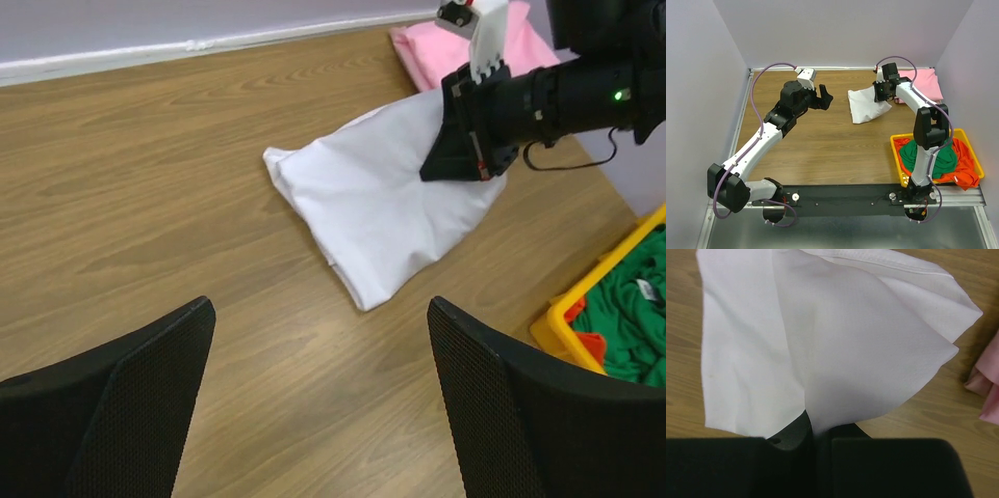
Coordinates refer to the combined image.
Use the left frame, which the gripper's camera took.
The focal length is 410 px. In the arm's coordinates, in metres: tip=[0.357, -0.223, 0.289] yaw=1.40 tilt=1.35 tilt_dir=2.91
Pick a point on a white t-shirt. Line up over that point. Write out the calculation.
White t-shirt: at (374, 208)
Spot straight below the gripper: (250, 399)
Offset right in the picture ~ 0.114 m
Offset up in the picture ~ 0.201 m
Picture right, in the arm's axes = (cos(yaw), sin(yaw)) = (cos(1.40), sin(1.40)) = (0.170, 0.985)
Picture up, in the arm's axes = (-sin(yaw), cos(yaw)) = (-0.985, 0.170)
Move = offset right * picture right + offset up * picture up = 0.114 * (0.170, 0.985) + 0.201 * (-0.985, 0.170) = (-0.179, 0.146) m
Target = tip + move = (0.357, -0.223) + (-0.179, 0.146) = (0.178, -0.077) m
Distance to move = sqrt((-0.179)**2 + 0.146**2) = 0.231 m
Lined up before the move (within 0.02 m)? 0.231 >= 0.02, so no
